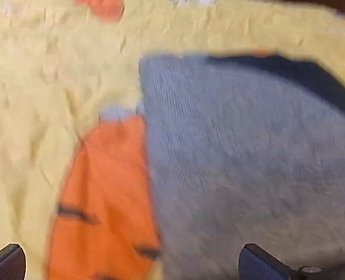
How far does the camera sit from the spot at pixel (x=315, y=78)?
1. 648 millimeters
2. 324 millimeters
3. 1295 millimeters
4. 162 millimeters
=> 2.
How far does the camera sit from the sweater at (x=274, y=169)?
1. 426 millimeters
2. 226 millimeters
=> 2.
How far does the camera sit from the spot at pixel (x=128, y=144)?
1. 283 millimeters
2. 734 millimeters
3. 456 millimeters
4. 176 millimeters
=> 1.
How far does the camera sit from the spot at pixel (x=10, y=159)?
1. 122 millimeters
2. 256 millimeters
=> 2.
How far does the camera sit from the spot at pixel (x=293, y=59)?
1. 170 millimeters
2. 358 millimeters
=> 2.
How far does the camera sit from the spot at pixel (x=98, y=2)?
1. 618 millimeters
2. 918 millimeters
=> 1.
